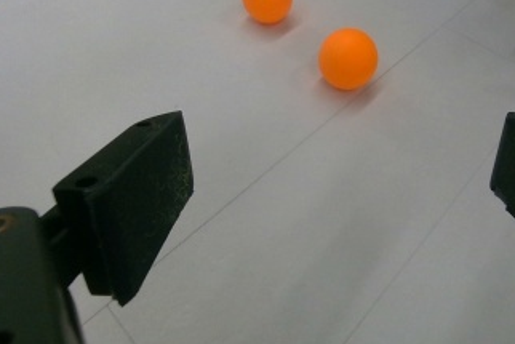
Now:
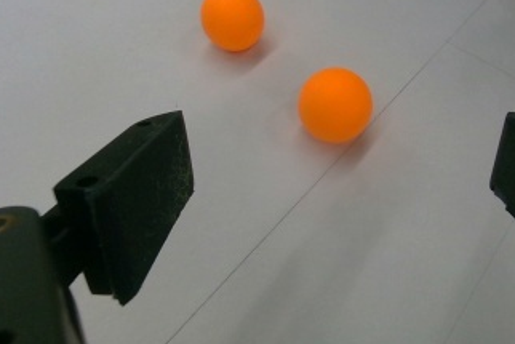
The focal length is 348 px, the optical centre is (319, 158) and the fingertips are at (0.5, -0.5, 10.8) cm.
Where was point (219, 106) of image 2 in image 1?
[253, 63]
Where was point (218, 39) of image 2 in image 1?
[254, 12]
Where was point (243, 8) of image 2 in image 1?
out of view
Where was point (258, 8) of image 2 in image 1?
out of view
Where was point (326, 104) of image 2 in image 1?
[341, 53]
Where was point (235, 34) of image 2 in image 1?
[269, 8]
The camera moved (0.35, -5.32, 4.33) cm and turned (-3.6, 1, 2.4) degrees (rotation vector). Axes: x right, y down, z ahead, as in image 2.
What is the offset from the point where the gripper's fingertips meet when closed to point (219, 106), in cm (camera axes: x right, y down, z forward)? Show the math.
In image 1: (253, 63)
Lens distortion: small
Corrected for the turn = (253, 63) rotated by (3.6, -1, -2.4) degrees = (241, 42)
Disparity in y = 42 - 106 = -64 px
Pixels from centre = 42 - 158 = -116 px
Depth = (focal length × move down - pixels from centre × move ahead) / disparity = (348 × (-5.32) - (-116) × 4.33) / (-64) = (-1851.36 - (-502.28)) / (-64) = -1349.08 / (-64) = 21.1 cm
Right of the camera = (x - centre x) × depth / focal length = (219 - 319) × 21.1 / 348 = -6.1 cm
Down from the camera = (y - centre y) × depth / focal length = (106 - 158) × 21.1 / 348 = -3.2 cm
Offset = (right, down, depth) - fingertips = (-6.1, -3.2, 21.1) - (0.5, -0.5, 10.8) = (-6.6, -2.7, 10.3) cm
Between the fingers? no
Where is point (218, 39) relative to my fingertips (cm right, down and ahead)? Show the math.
In image 1: (254, 12)
Lens distortion: small
Corrected for the turn = (254, 12) rotated by (3.6, -1, -2.4) degrees = (239, -12)
Disparity in y = -12 - 39 = -51 px
Pixels from centre = -12 - 158 = -170 px
Depth = (focal length × move down - pixels from centre × move ahead) / disparity = (348 × (-5.32) - (-170) × 4.33) / (-51) = (-1851.36 - (-736.1)) / (-51) = -1115.26 / (-51) = 21.9 cm
Right of the camera = (x - centre x) × depth / focal length = (218 - 319) × 21.9 / 348 = -6.4 cm
Down from the camera = (y - centre y) × depth / focal length = (39 - 158) × 21.9 / 348 = -7.5 cm
Offset = (right, down, depth) - fingertips = (-6.4, -7.5, 21.9) - (0.5, -0.5, 10.8) = (-6.9, -7.0, 11.1) cm
Between the fingers? no
